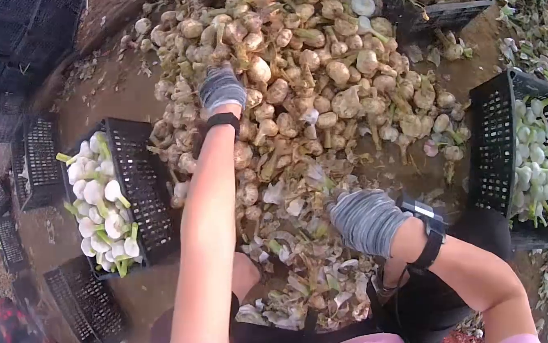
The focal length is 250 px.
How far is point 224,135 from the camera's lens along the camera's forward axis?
0.381 metres

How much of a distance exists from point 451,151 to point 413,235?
18.25 inches

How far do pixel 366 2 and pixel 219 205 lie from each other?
582 mm

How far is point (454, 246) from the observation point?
0.765 ft

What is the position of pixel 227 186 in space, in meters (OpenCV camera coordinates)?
(-0.064, 0.021, 0.345)

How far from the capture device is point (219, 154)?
1.180ft

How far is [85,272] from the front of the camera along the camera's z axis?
697 mm

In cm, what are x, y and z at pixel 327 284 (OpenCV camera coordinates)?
(15.3, 32.4, 66.1)

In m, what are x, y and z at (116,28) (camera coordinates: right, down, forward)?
(-0.775, -0.708, 0.906)

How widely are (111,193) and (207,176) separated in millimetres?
412

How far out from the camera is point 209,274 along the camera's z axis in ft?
0.834

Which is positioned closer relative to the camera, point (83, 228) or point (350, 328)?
point (83, 228)

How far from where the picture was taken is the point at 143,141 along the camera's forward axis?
30.68 inches

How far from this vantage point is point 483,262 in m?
0.217

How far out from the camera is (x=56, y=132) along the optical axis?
3.092 feet

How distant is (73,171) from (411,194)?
100.7 centimetres

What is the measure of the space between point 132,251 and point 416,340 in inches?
34.39

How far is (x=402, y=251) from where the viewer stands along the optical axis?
0.825 ft

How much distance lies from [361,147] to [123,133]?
2.365 feet
